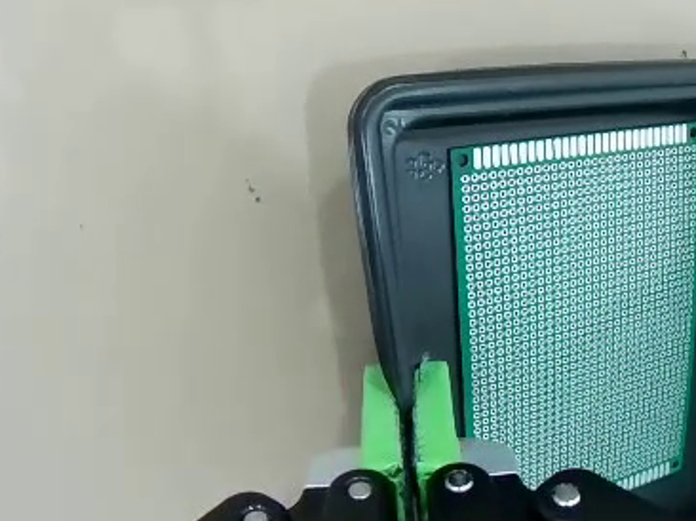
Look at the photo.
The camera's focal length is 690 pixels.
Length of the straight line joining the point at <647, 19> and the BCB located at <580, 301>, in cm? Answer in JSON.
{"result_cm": 7.8}
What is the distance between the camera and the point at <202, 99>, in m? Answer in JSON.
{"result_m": 0.141}
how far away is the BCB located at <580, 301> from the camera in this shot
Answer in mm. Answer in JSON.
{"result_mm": 174}
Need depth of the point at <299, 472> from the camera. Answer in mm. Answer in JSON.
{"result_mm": 171}
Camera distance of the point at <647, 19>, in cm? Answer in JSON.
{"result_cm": 16.4}
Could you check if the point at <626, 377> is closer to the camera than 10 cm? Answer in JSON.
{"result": false}
